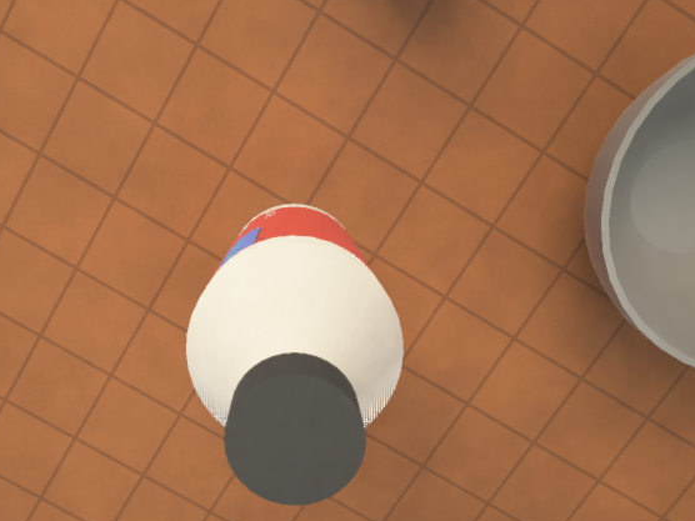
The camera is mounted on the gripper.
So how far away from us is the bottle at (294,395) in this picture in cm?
12.1 cm.
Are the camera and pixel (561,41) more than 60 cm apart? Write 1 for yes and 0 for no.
0
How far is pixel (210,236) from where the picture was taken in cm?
29.1 cm.
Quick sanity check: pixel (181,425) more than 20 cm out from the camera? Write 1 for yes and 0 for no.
1
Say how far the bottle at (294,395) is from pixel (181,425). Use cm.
21.3 cm.
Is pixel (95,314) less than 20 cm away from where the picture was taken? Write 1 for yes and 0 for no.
0
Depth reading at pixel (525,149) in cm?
29.8 cm.
